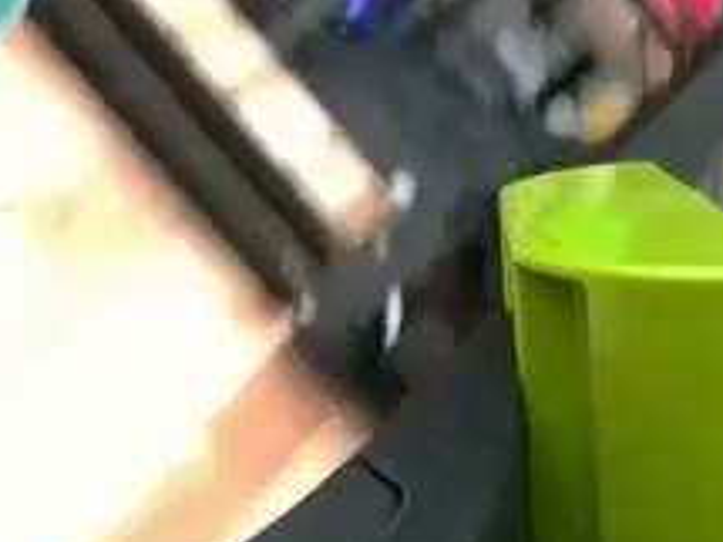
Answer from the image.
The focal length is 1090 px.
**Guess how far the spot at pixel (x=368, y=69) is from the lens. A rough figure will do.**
Roughly 257 cm.

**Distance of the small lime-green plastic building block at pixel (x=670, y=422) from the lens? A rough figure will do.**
Somewhere near 7 cm.

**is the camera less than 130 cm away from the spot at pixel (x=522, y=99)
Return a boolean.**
False

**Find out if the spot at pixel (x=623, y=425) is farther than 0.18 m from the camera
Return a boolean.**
False

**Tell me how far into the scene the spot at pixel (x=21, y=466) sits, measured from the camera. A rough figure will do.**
I'd say 44 cm.

